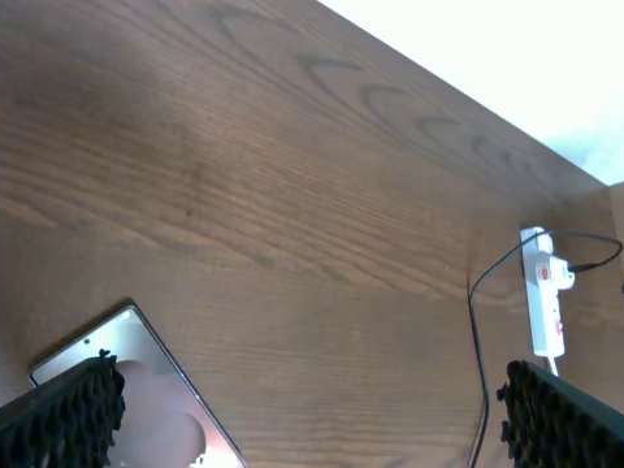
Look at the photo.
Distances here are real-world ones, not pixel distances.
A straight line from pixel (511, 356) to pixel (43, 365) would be 583 mm long.
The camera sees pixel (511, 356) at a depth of 611 mm.
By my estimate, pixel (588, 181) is 948 mm from the camera.
